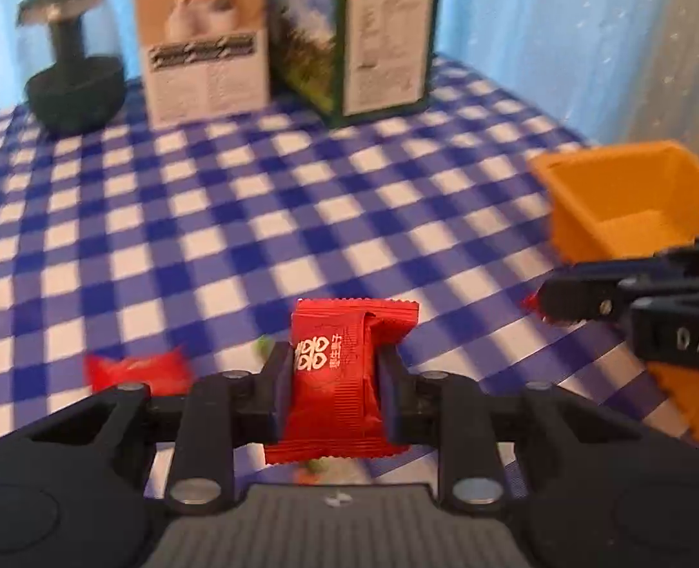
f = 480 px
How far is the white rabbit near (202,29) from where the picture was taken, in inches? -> 16.6in
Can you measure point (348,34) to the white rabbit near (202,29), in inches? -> 5.9in
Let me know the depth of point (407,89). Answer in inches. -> 19.3in
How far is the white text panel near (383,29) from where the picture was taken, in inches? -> 16.7in
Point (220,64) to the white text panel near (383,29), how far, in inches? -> 6.9in
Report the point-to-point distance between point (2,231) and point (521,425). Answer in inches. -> 16.8in
